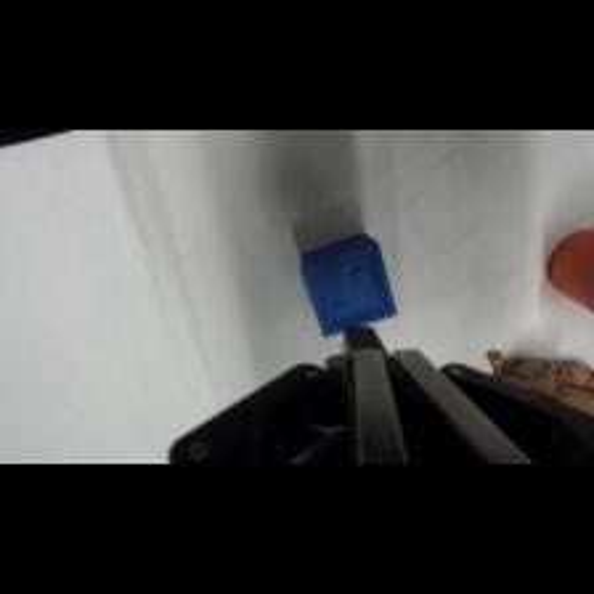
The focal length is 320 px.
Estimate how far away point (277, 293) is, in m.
0.28
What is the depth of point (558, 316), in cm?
28.7
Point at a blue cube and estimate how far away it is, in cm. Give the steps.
Position in the image: (348, 282)
Opposite edges: (310, 297), (385, 272)
Apparent size = sqrt((385 - 310)**2 + (297 - 272)**2) = 79 px
Physical size ~ 5.5 cm
Distance from the camera = focal length * physical size / apparent size = 320 * 5.5 / 79 = 22.3 cm
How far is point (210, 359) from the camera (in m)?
0.29
